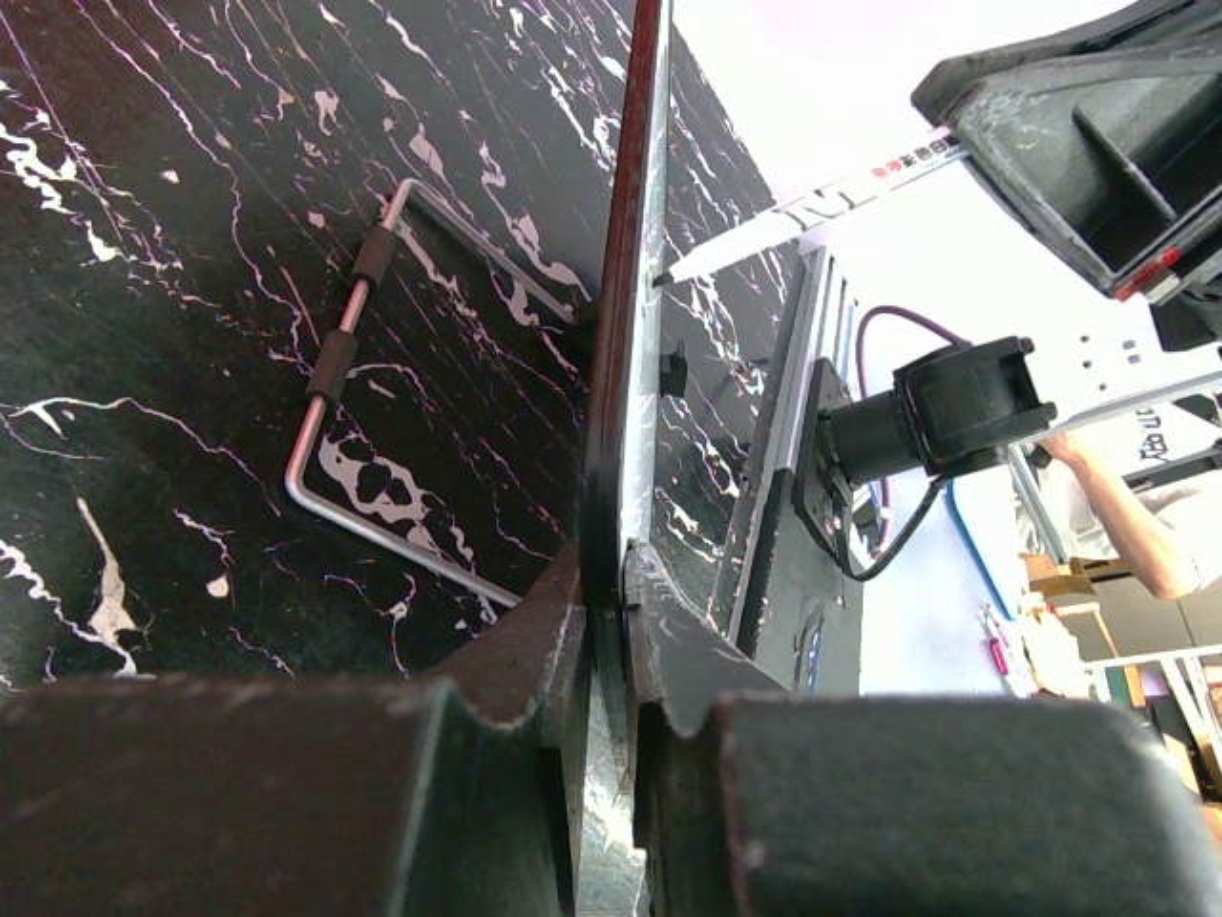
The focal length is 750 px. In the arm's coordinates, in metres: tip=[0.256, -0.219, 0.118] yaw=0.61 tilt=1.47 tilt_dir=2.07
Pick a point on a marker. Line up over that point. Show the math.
Marker: pixel (850, 191)
Going straight down, the gripper lands at: (312, 662)
Gap right in the picture: about 0.042 m
Gap up in the picture: about 0.112 m
Picture right, in the arm's axes = (cos(yaw), sin(yaw)) = (cos(0.61), sin(0.61)) = (0.820, 0.573)
Picture up, in the arm's axes = (-sin(yaw), cos(yaw)) = (-0.573, 0.820)
Move = gap right * picture right + gap up * picture up = 0.042 * (0.820, 0.573) + 0.112 * (-0.573, 0.820) = (-0.030, 0.116) m
Goal = tip + move = (0.256, -0.219) + (-0.030, 0.116) = (0.226, -0.103) m
Distance to move = sqrt((-0.030)^2 + 0.116^2) = 0.120 m
Lined up before moving (within 0.02 m)? 0.120 >= 0.02, so no
